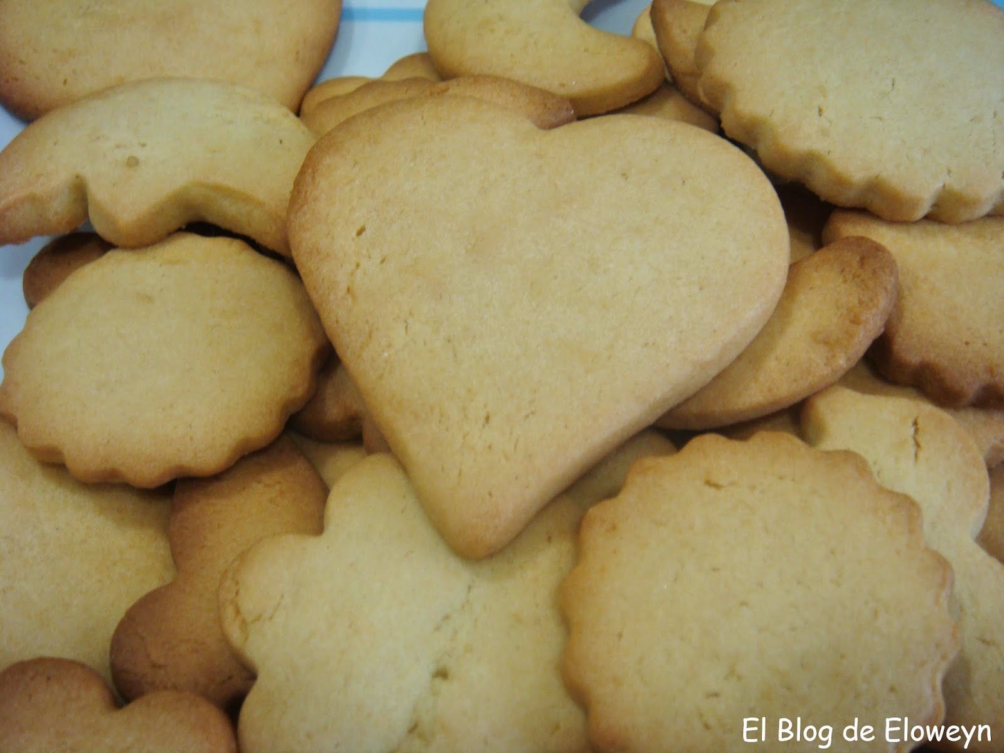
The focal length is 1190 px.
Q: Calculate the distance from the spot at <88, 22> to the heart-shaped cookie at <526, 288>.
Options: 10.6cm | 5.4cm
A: 10.6cm
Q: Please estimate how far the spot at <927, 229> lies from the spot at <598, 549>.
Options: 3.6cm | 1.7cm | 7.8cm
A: 7.8cm
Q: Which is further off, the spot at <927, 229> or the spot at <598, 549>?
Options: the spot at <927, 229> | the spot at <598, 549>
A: the spot at <927, 229>
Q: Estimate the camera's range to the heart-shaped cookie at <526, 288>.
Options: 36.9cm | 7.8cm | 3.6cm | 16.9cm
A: 16.9cm
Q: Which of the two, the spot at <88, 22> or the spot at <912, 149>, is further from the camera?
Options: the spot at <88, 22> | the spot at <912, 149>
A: the spot at <88, 22>
